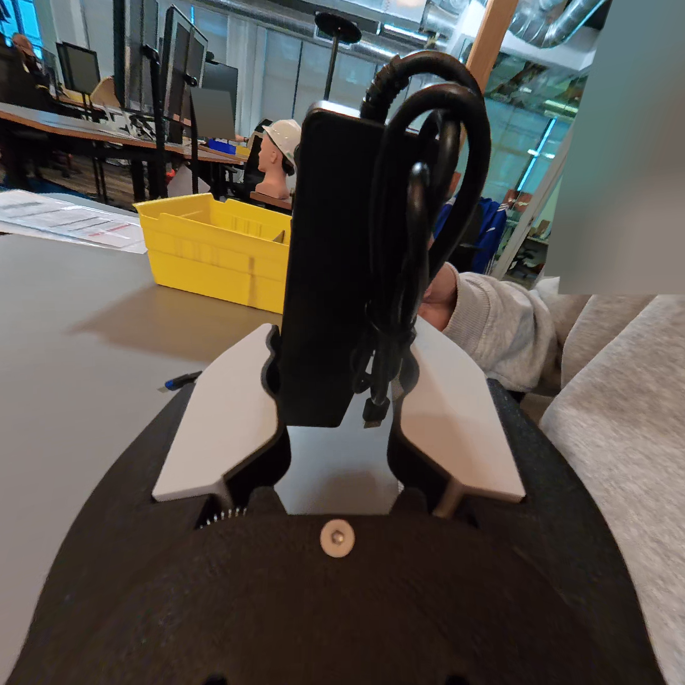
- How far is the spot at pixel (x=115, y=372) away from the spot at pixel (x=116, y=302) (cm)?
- My estimate is 13.8 cm.
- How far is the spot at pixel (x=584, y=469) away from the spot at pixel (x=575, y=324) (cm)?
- My estimate is 14.4 cm.
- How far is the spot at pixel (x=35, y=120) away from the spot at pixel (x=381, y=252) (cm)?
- My estimate is 250.4 cm.
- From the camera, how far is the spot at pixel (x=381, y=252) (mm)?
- Roughly 93 mm from the viewpoint.
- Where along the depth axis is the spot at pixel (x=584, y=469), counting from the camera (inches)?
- Roughly 7.6 in.
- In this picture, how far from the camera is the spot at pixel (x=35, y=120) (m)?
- Roughly 1.550 m from the viewpoint.
